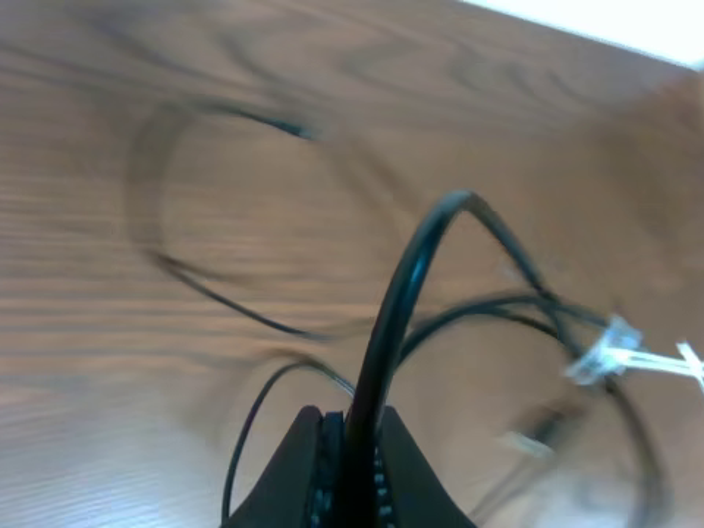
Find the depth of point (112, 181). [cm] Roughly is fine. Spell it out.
thirty-two centimetres
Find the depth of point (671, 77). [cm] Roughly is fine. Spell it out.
seventy-five centimetres
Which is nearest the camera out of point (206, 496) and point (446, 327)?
point (206, 496)
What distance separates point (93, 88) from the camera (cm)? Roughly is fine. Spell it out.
thirty-two centimetres
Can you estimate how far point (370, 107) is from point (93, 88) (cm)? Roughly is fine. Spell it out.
twenty-three centimetres
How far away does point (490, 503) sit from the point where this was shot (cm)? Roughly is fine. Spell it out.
forty-three centimetres
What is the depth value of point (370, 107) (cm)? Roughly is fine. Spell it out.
forty-four centimetres
